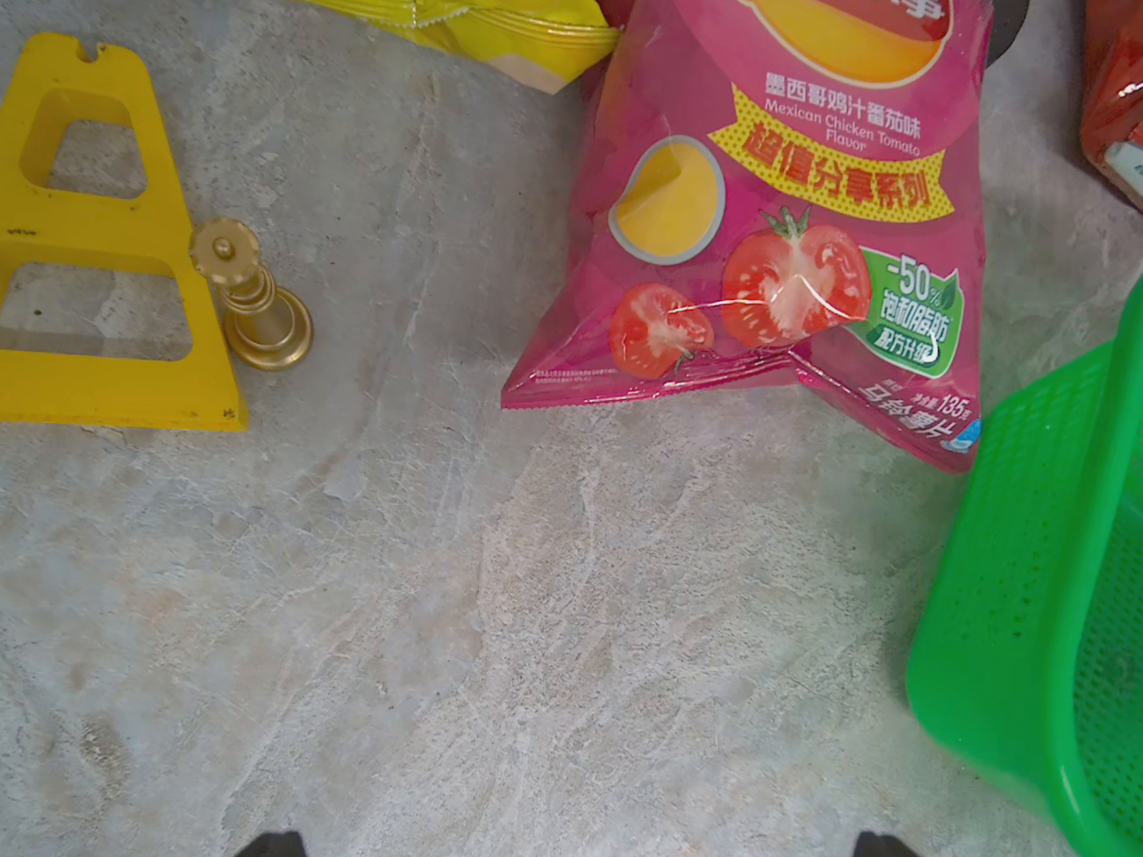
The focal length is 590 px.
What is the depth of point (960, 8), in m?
0.227
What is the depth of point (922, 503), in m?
0.325
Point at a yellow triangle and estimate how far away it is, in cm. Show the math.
Position in the image: (21, 219)
Endpoints: (72, 422), (88, 54)
Size in the image = √((88 - 72)² + (422 - 54)²) = 368 px
Actual size ≈ 12.4 cm
Distance from the camera = focal length · actual size / size in the image = 590 · 12.4 / 368 = 19.9 cm
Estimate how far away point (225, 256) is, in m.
0.171
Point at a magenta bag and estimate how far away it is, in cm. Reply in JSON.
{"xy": [775, 208], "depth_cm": 20.0}
